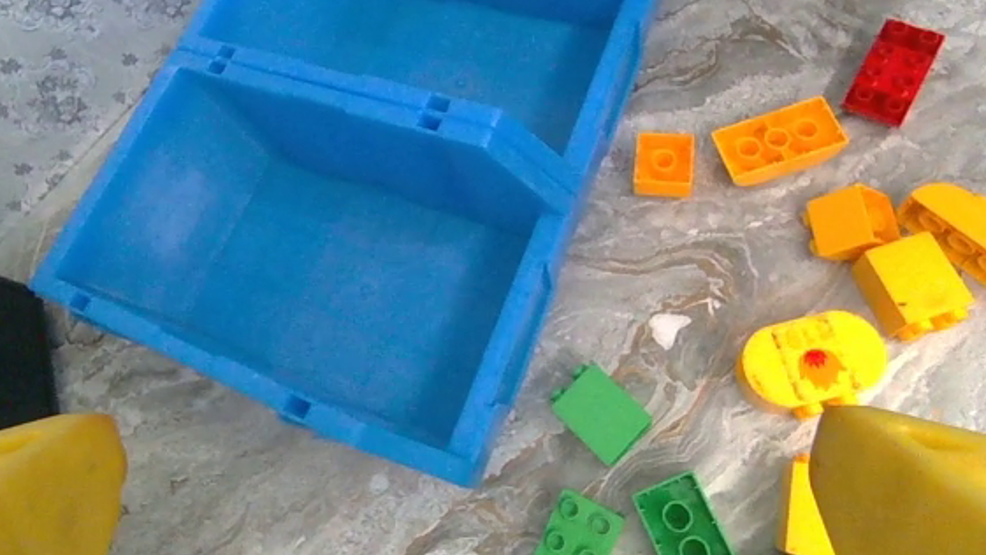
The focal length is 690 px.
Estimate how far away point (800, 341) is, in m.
0.326
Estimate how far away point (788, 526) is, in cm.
29.9
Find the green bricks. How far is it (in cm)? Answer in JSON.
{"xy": [682, 534], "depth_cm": 32.0}
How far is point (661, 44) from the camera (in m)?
0.447
